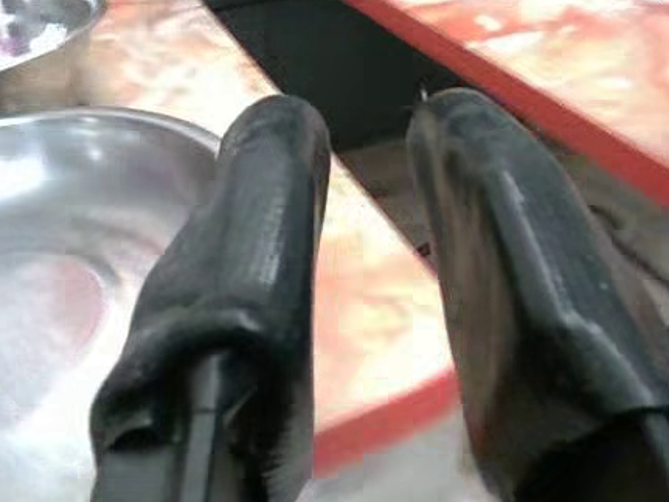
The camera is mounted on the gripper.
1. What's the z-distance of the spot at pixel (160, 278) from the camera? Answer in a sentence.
From where the picture was taken, the spot at pixel (160, 278) is about 7.9 centimetres away.
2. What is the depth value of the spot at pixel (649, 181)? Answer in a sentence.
The spot at pixel (649, 181) lies at roughly 22.1 centimetres from the camera.
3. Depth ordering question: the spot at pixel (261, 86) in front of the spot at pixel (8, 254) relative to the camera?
no
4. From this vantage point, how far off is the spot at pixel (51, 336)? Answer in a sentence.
Measured from the camera, the spot at pixel (51, 336) is 18.4 centimetres away.
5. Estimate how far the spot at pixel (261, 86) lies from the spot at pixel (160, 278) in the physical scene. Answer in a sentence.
distance from the spot at pixel (160, 278) to the spot at pixel (261, 86) is roughly 23.7 centimetres
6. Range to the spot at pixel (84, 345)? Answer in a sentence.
Measured from the camera, the spot at pixel (84, 345) is 18.0 centimetres away.
